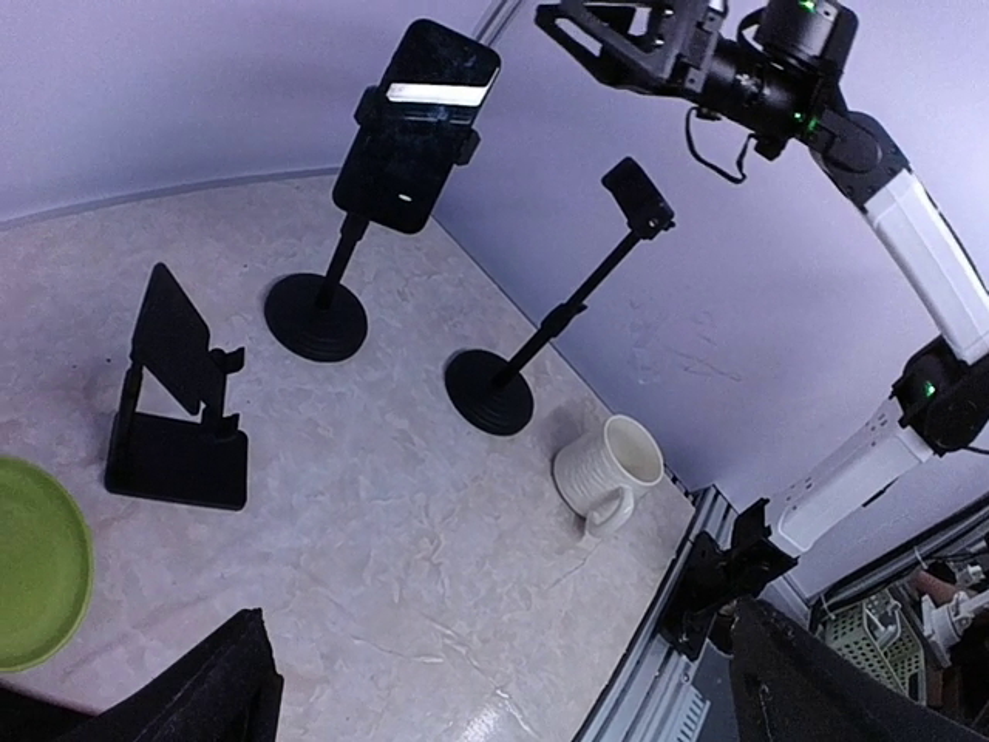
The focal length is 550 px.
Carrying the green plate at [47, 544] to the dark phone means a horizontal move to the right in the frame.
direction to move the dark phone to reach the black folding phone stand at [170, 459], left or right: left
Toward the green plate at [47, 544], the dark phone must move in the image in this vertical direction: down.
